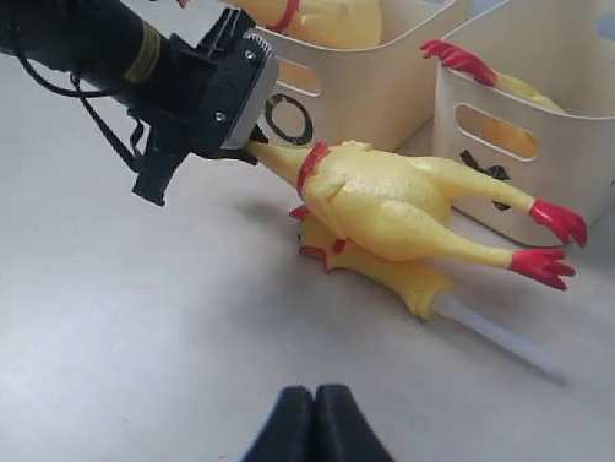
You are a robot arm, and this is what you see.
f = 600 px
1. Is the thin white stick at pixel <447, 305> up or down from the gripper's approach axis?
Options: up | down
down
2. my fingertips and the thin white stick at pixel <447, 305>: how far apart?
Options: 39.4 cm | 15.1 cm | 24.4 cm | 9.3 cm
39.4 cm
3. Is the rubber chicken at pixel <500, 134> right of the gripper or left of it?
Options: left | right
right
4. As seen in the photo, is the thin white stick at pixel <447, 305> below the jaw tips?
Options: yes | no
no
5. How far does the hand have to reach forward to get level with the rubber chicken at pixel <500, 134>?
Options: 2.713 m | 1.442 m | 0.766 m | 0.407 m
0.407 m
